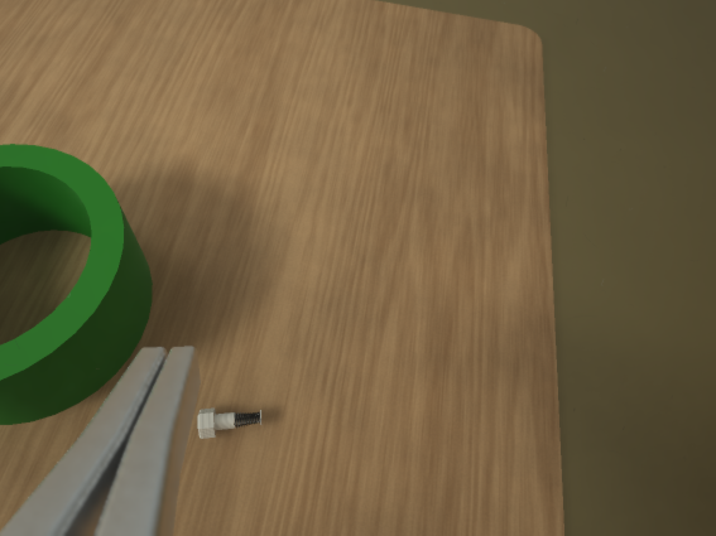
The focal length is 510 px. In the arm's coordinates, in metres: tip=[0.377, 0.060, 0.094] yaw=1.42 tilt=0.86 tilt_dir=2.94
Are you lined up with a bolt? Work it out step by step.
Bolt: pixel (225, 421)
Where the gripper would land if lowered straight down: (214, 434)
Gap right in the image ≈ 0.004 m
Gap up in the image ≈ 0.005 m
Image right, in the arm's axes = (cos(yaw), sin(yaw)) = (cos(1.42), sin(1.42)) = (0.150, 0.989)
Image up, in the arm's axes = (-sin(yaw), cos(yaw)) = (-0.989, 0.150)
Move = gap right × image right + gap up × image up = 0.004 × (0.150, 0.989) + 0.005 × (-0.989, 0.150) = (-0.004, 0.005) m
Target = tip + move = (0.377, 0.060) + (-0.004, 0.005) = (0.373, 0.065) m
Distance to move = √((-0.004)² + 0.005²) = 0.006 m
Lined up (within 0.02 m)? 0.006 < 0.02, so yes
